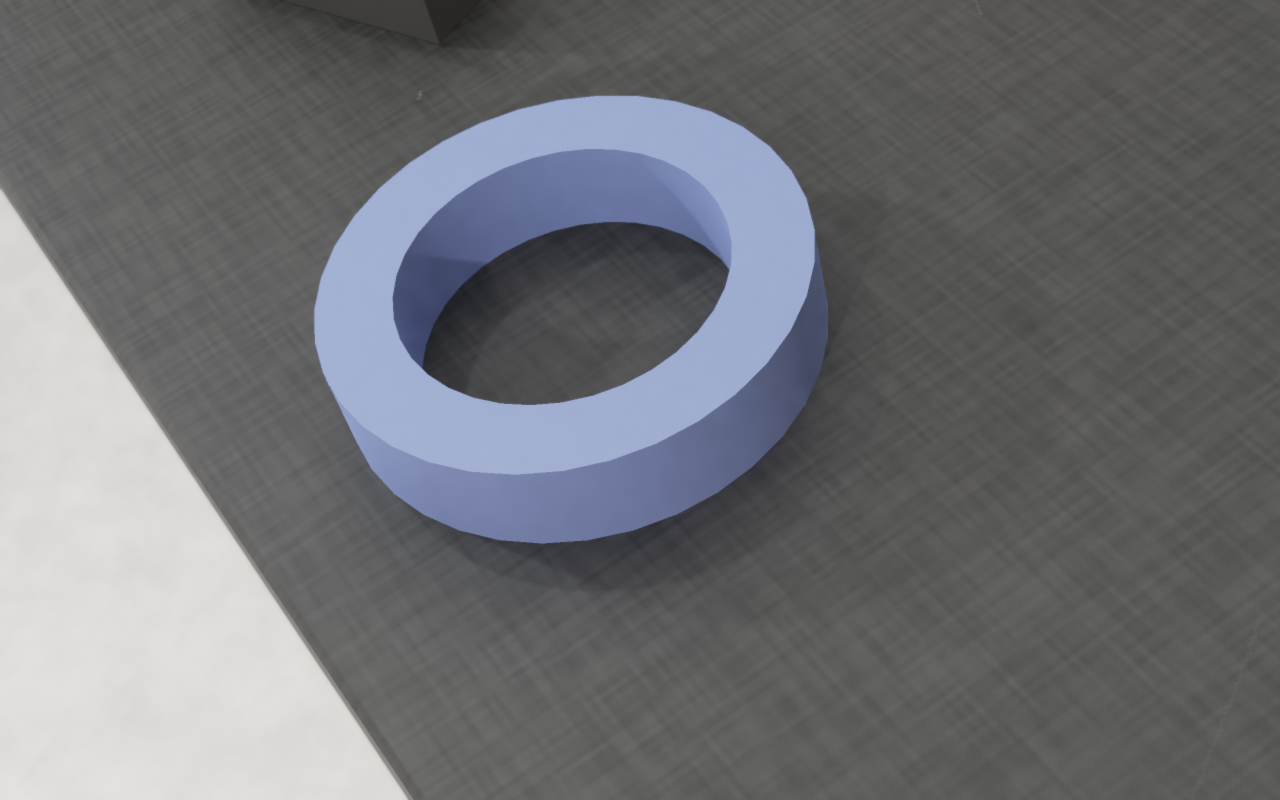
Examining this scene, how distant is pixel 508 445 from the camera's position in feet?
1.33

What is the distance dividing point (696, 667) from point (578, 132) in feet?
0.45

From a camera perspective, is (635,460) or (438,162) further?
(438,162)

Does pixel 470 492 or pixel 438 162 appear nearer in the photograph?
pixel 470 492

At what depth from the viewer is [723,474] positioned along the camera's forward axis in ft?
1.37

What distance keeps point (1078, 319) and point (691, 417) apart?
91mm

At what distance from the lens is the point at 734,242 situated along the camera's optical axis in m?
0.43

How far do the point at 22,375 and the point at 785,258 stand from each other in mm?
1428

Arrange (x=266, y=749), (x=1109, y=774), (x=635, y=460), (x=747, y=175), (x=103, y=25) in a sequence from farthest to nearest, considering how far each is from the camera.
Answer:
(x=266, y=749), (x=103, y=25), (x=747, y=175), (x=635, y=460), (x=1109, y=774)

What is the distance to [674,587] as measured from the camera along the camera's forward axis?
1.331 ft

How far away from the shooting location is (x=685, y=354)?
413 mm

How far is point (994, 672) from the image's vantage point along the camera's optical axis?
1.243 ft

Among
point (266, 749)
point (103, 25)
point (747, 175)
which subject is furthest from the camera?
point (266, 749)

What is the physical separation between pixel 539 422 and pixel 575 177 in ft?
0.27

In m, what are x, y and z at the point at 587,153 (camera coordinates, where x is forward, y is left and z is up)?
(0.460, 0.012, 0.057)

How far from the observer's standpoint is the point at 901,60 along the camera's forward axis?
1.620ft

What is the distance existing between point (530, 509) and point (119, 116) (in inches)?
7.95

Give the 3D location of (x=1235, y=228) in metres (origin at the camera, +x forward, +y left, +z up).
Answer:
(0.438, -0.131, 0.038)

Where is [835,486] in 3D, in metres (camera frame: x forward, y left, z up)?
(0.414, -0.041, -0.018)

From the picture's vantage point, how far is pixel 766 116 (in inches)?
19.30

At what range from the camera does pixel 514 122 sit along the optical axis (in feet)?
1.54

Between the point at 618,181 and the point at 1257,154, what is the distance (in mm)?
145

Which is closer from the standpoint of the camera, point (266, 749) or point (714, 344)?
point (714, 344)
